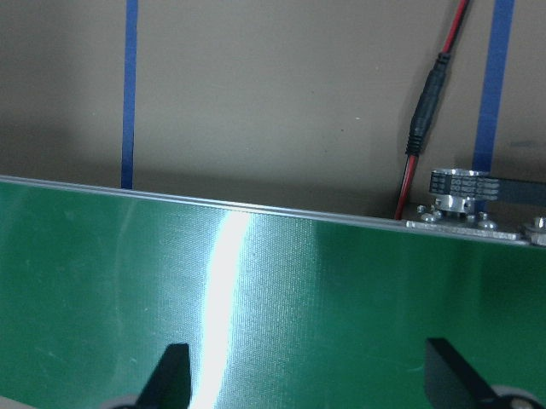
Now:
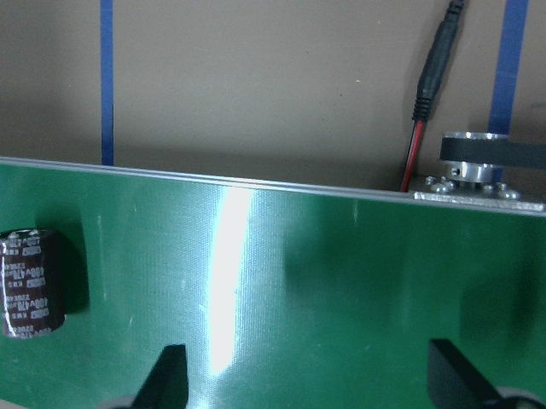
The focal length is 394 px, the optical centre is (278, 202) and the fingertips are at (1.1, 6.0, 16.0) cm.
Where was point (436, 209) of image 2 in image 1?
[424, 236]
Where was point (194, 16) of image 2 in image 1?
[211, 57]
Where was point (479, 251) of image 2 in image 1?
[461, 273]
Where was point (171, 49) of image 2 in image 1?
[190, 85]
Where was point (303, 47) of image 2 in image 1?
[308, 87]
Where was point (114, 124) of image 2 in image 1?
[134, 150]
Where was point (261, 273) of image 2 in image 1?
[258, 285]
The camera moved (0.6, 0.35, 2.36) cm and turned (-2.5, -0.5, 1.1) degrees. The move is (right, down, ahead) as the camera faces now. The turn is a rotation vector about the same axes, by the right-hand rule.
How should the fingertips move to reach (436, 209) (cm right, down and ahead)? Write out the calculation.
In image 1: (424, 236)
Lens distortion: small
With the camera's turn undone = (424, 236) rotated by (2.5, 0.5, -1.1) degrees = (428, 216)
Shift in x = 428 − 436 = -8 px, too small to triangulate
Estimated depth ≈ 15.3 cm
Right of the camera = (x − centre x) × depth / focal length = (436 − 278) × 15.3 / 394 = 6.1 cm
Down from the camera = (y − centre y) × depth / focal length = (209 − 202) × 15.3 / 394 = 0.3 cm
From the fingertips = (right, down, depth) − fingertips = (6.1, 0.3, 15.3) − (1.1, 6.0, 16.0) = (5.0, -5.7, -0.7) cm
Is that point where the fingertips would close? no
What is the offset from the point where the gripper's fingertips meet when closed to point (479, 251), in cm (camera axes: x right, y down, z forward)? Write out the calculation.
In image 1: (461, 273)
Lens distortion: small
With the camera's turn undone = (461, 273) rotated by (2.5, 0.5, -1.1) degrees = (465, 252)
Shift in x = 465 − 479 = -14 px
Pixels from centre = 465 − 278 = 187 px
Depth = (focal length × move right − pixels from centre × move ahead) / shift = (394 × 0.6 − 187 × 2.36) / (-14) = (236.4 − 441.32) / (-14) = -204.92 / (-14) = 14.6 cm
Right of the camera = (x − centre x) × depth / focal length = (479 − 278) × 14.6 / 394 = 7.4 cm
Down from the camera = (y − centre y) × depth / focal length = (251 − 202) × 14.6 / 394 = 1.8 cm
From the fingertips = (right, down, depth) − fingertips = (7.4, 1.8, 14.6) − (1.1, 6.0, 16.0) = (6.3, -4.2, -1.4) cm
Is that point where the fingertips would close? no
